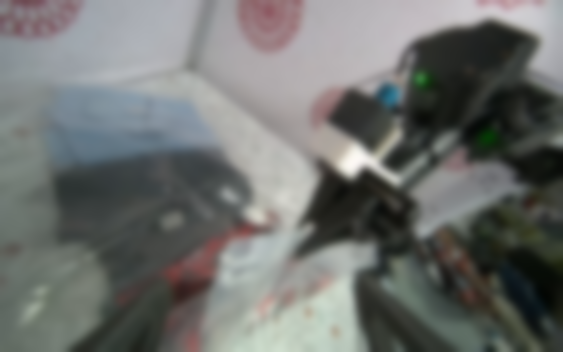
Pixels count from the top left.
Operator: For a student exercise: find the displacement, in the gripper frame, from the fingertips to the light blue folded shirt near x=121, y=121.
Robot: 28.5 cm to the left, 0.0 cm up, 32.6 cm forward.
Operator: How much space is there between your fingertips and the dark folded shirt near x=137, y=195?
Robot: 30.3 cm.
